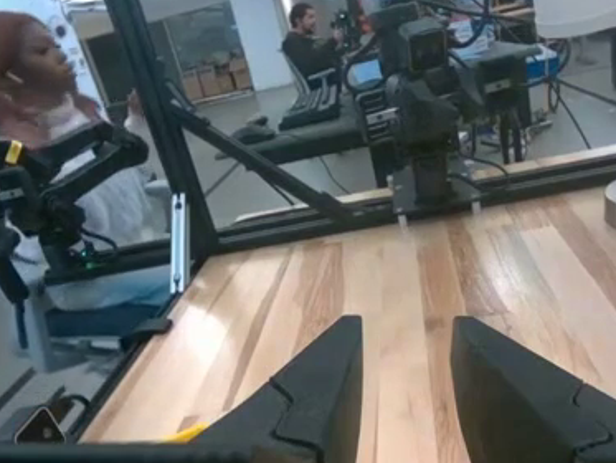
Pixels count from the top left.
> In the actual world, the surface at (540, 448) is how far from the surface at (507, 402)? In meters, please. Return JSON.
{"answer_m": 0.010}
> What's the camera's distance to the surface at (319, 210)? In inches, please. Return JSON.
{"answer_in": 31.9}
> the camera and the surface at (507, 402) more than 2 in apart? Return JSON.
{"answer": true}
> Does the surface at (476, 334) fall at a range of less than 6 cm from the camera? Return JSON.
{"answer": false}
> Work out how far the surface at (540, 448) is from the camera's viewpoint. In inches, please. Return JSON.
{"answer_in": 2.5}
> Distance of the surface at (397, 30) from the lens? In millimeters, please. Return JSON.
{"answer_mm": 612}
